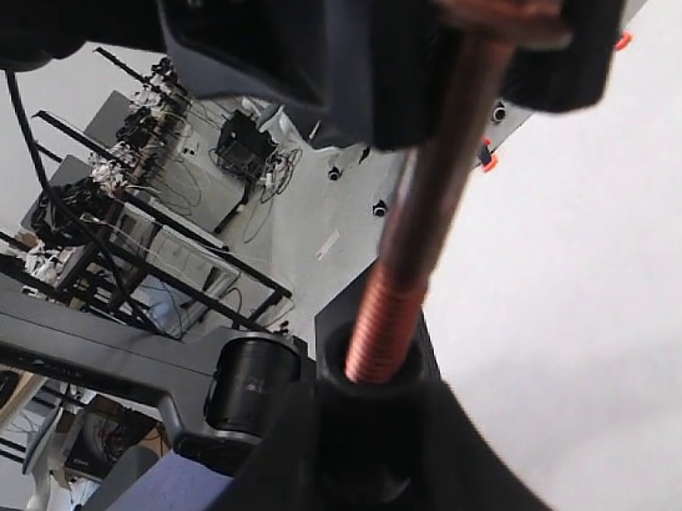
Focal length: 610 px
Looking at this photo, what's the depth of point (x=262, y=286)? -> 124.2in
Tell which is farther away: point (x=166, y=307) or point (x=540, y=3). -> point (x=166, y=307)
What is the distance between point (x=166, y=307) and point (x=282, y=302), measured point to point? -> 37.8in
Distance of point (x=339, y=398) relative to point (x=540, y=3)? -> 2.5in
Looking at this photo, what's the depth of point (x=339, y=398)? -> 3.9in
